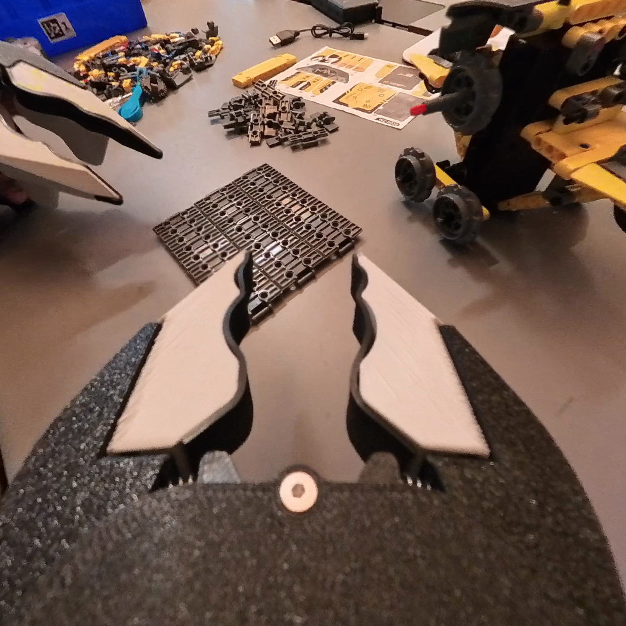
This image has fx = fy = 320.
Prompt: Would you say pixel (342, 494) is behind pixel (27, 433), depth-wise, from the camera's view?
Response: no

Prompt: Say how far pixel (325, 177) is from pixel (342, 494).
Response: Close to 10.4in.

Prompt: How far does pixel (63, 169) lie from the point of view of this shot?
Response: It's about 7.4in away.

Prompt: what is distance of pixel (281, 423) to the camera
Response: Pixel (281, 423) sits about 6.8in away.

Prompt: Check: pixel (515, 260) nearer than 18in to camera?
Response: yes

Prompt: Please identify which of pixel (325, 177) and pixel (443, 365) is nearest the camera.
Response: Pixel (443, 365) is in front.

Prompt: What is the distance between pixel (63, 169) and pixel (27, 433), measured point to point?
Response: It comes to 6.1in.

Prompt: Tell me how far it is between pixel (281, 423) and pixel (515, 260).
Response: They're about 7.2in apart.

